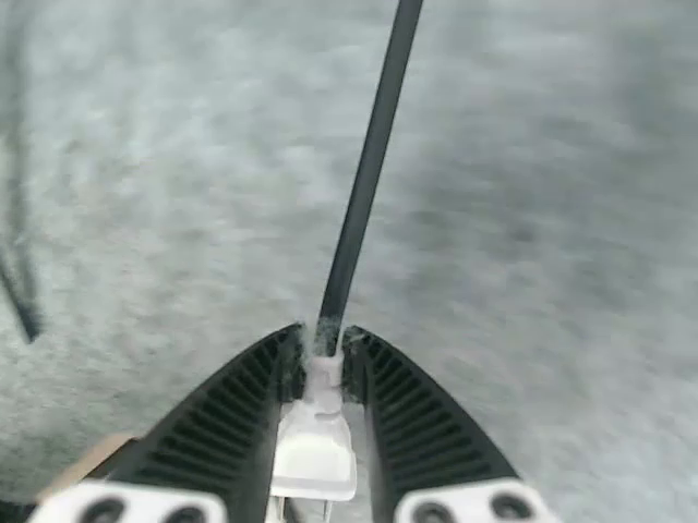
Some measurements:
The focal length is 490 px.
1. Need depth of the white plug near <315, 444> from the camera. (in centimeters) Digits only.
12.4
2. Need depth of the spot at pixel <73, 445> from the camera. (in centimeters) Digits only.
21.1
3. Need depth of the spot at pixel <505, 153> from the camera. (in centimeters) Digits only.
16.9
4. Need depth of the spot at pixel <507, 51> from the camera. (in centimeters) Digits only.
15.7
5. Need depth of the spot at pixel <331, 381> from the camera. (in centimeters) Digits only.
12.2
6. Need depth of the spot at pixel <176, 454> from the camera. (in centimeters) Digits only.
8.3
